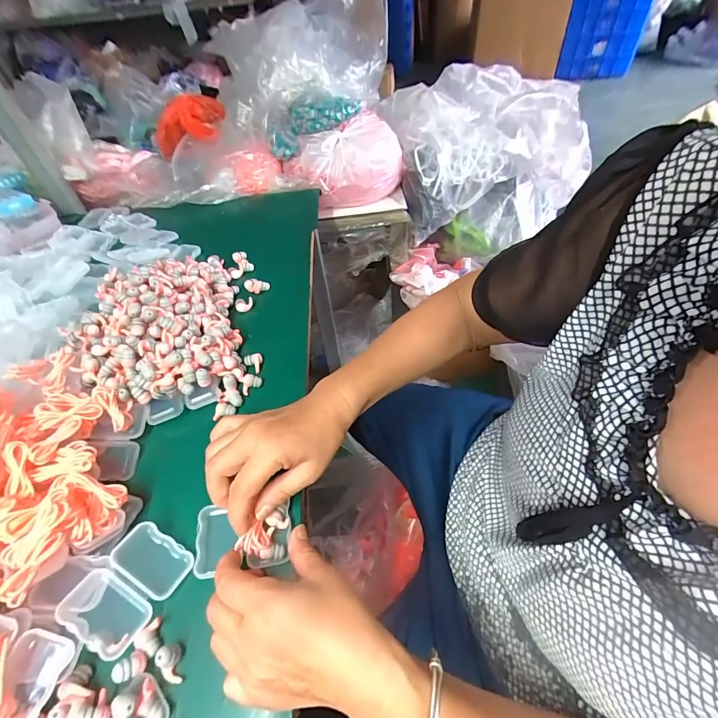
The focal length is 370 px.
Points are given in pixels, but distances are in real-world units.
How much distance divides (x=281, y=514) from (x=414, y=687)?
0.150m

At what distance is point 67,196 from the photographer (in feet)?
2.330

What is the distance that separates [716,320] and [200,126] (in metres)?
1.018

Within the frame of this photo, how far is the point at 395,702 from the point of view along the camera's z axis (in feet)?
0.694

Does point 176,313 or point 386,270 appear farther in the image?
point 386,270

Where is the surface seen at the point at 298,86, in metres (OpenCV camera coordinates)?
(-0.131, -0.589, 0.805)

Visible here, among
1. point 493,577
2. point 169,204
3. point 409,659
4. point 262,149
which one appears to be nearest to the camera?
point 409,659

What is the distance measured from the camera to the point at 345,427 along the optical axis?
0.320m

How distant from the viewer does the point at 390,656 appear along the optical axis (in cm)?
22.1

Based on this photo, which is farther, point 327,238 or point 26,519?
point 327,238

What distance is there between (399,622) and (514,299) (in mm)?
401

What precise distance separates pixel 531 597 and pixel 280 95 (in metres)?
0.944

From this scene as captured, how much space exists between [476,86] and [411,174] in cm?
27.1

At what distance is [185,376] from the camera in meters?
0.382

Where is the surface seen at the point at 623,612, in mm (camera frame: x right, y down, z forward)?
(147, 141, 207)

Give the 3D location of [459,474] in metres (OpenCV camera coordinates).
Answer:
(0.117, 0.134, 0.434)

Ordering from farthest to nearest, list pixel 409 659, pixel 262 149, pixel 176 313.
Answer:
pixel 262 149
pixel 176 313
pixel 409 659

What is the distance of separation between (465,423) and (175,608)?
0.379 m

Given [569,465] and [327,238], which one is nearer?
[569,465]

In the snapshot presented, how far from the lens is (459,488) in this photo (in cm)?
42.0

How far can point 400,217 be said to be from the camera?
79.3 cm

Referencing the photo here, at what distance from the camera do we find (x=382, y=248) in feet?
2.810

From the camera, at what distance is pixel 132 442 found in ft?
1.216
